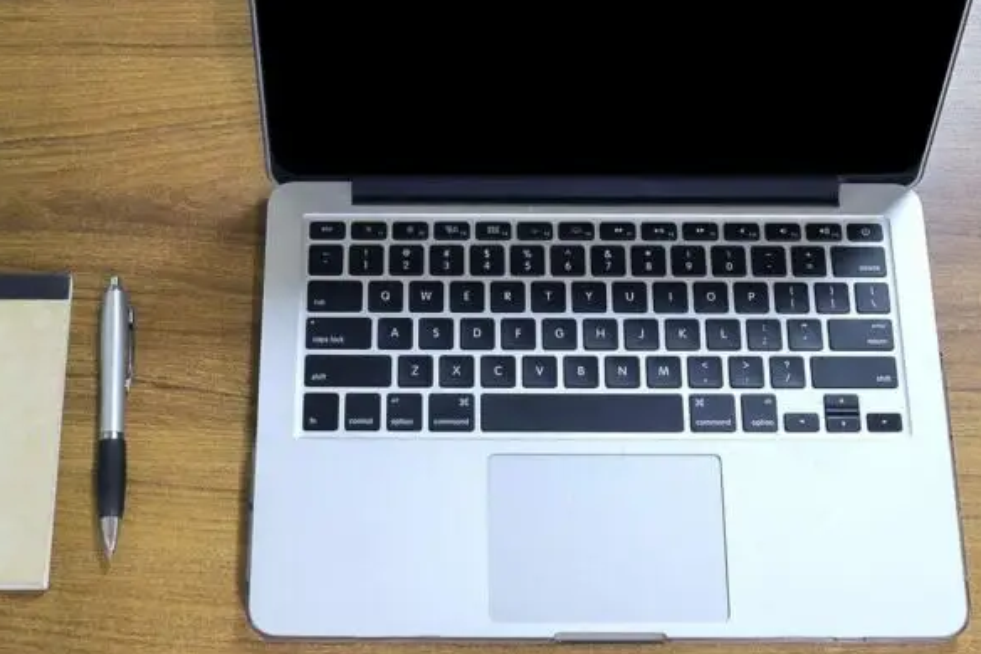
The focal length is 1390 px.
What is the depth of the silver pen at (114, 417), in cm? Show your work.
Edges: (117, 275), (110, 561)
Real size across the view ≈ 13.1 cm
Size in pixels = sqrt((117 - 110)^2 + (561 - 275)^2) = 286 px
Depth = focal length * real size / size in pixels = 1390 * 13.1 / 286 = 63.7 cm
